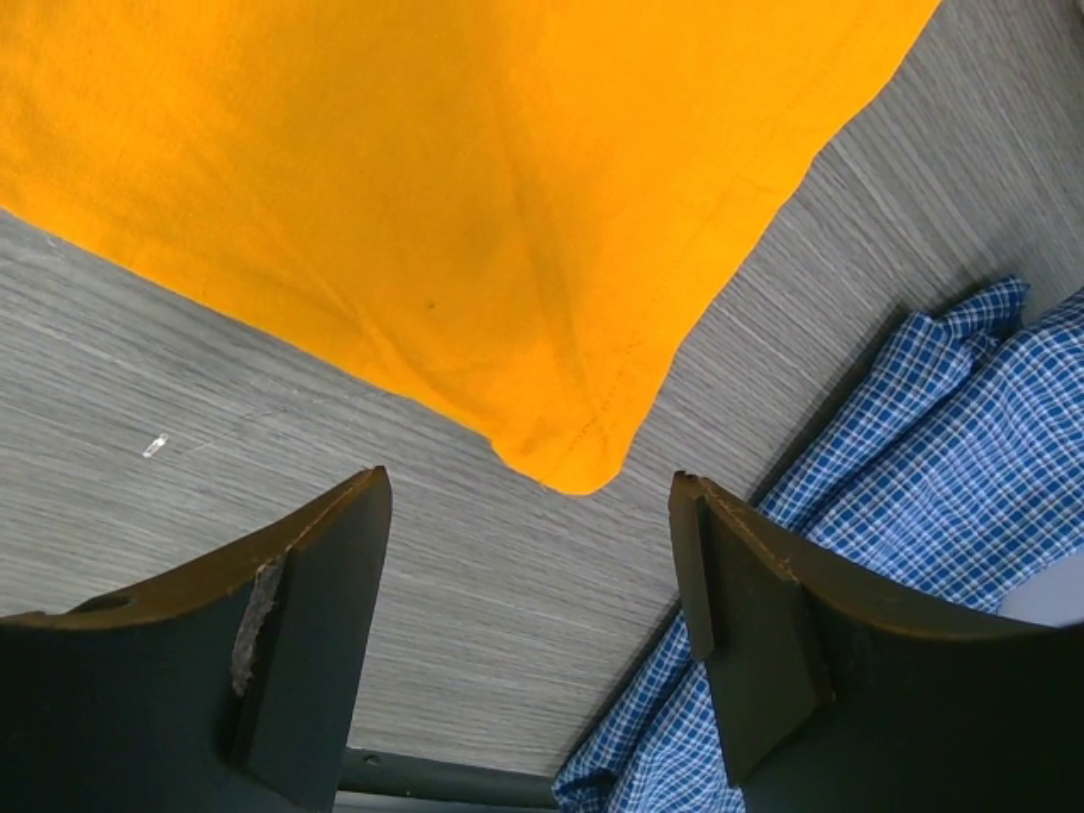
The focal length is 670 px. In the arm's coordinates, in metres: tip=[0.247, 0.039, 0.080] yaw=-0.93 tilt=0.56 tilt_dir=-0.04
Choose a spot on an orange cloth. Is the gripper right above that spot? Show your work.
Orange cloth: at (486, 204)
Where the gripper would land: (457, 377)
Gap right in the image ≈ 0.011 m
Gap up in the image ≈ 0.052 m
Image right, in the arm's axes = (cos(yaw), sin(yaw)) = (cos(-0.93), sin(-0.93)) = (0.598, -0.802)
Image up, in the arm's axes = (-sin(yaw), cos(yaw)) = (0.802, 0.598)
Move = gap right · image right + gap up · image up = 0.011 · (0.598, -0.802) + 0.052 · (0.802, 0.598) = (0.048, 0.022) m
New position = tip + move = (0.247, 0.039) + (0.048, 0.022) = (0.295, 0.061) m
Length of the move = √(0.048² + 0.022²) = 0.053 m
Lined up (within 0.02 m)? 0.053 ≥ 0.02, so no
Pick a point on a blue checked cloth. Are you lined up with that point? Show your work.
Blue checked cloth: at (942, 481)
Where the gripper would land: (457, 377)
Gap right in the image ≈ 0.183 m
Gap up in the image ≈ -0.057 m
Image right, in the arm's axes = (cos(yaw), sin(yaw)) = (cos(-0.93), sin(-0.93)) = (0.598, -0.802)
Image up, in the arm's axes = (-sin(yaw), cos(yaw)) = (0.802, 0.598)
Move = gap right · image right + gap up · image up = 0.183 · (0.598, -0.802) + (-0.057) · (0.802, 0.598) = (0.064, -0.181) m
New position = tip + move = (0.247, 0.039) + (0.064, -0.181) = (0.311, -0.142) m
Length of the move = √(0.064² + (-0.181)²) = 0.192 m
Lined up (within 0.02 m)? 0.192 ≥ 0.02, so no
